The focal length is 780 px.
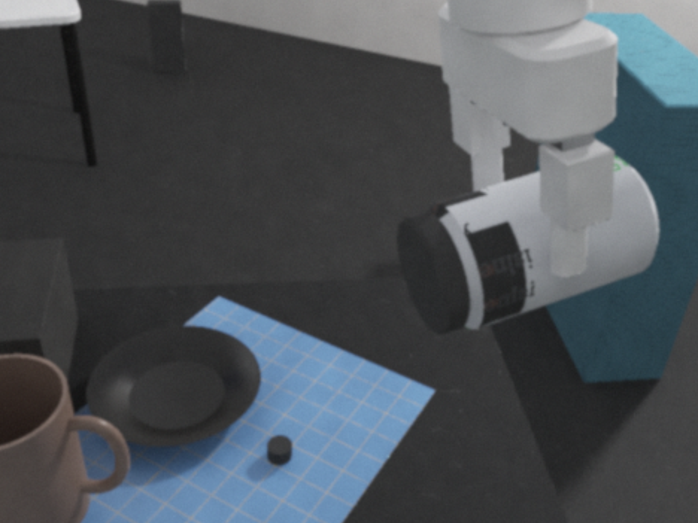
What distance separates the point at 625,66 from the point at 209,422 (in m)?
1.117

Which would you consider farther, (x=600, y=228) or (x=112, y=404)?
(x=112, y=404)

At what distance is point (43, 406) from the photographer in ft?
1.938

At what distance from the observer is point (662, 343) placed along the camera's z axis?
1629 mm

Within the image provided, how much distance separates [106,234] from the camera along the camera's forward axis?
2048 mm

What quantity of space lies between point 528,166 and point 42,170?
1471mm

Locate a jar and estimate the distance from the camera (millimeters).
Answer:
(509, 251), 393 millimeters

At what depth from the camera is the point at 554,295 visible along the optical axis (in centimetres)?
41.5

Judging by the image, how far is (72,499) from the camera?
0.567m

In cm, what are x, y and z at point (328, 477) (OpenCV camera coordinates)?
(-1.6, 17.1, 62.8)

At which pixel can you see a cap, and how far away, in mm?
(279, 450), 631 mm

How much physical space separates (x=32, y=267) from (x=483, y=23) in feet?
1.585

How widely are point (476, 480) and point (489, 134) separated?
1.039 feet

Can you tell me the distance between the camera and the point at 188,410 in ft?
2.212

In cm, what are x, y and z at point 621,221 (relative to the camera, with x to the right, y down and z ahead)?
(14.3, -2.1, 40.7)

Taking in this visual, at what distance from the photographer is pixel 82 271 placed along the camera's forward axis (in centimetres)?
191.6

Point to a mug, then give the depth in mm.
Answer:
[23,476], 518 mm

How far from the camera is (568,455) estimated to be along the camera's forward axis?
4.963ft
